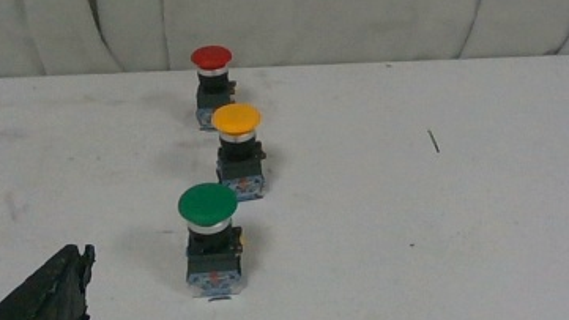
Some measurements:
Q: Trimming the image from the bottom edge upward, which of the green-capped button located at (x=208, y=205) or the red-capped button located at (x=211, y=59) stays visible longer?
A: The red-capped button
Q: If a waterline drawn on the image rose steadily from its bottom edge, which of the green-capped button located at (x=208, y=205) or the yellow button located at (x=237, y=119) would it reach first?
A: The green-capped button
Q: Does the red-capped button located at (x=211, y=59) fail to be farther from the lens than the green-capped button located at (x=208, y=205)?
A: No
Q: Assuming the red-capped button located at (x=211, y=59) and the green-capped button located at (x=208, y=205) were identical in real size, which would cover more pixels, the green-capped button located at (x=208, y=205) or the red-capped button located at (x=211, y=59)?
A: The green-capped button
